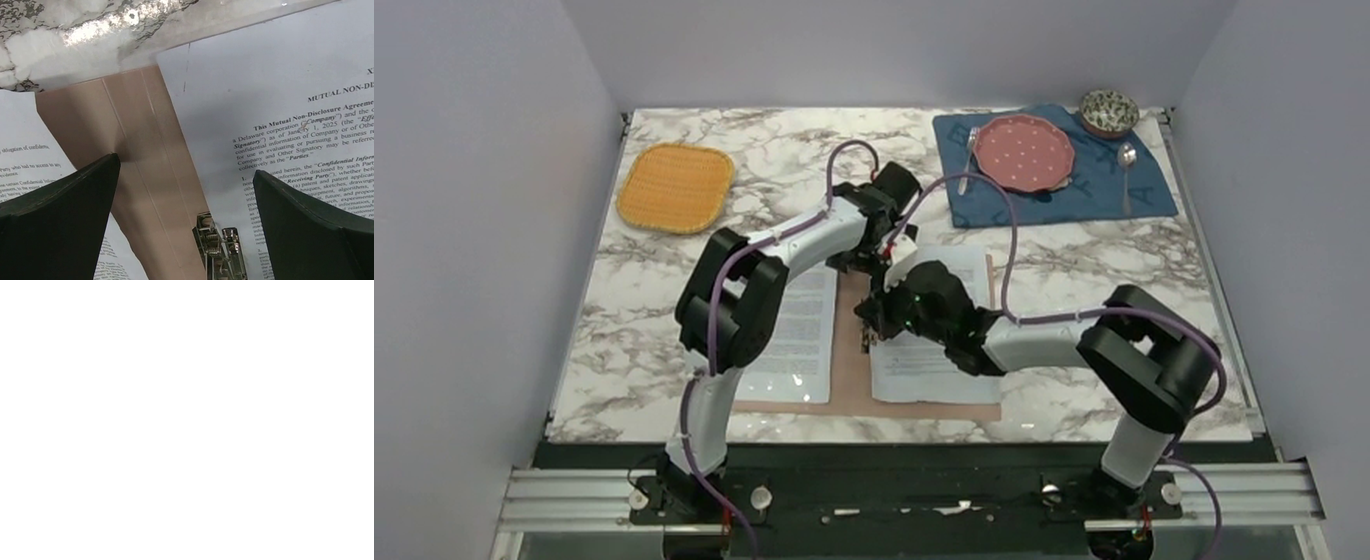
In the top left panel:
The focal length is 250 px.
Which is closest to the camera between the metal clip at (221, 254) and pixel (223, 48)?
pixel (223, 48)
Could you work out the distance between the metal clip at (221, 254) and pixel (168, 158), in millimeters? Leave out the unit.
91
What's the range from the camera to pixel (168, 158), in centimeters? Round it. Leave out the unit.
15
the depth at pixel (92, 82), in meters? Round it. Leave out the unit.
0.13
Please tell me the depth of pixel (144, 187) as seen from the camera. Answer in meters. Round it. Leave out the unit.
0.17
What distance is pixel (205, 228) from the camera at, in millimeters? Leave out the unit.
175
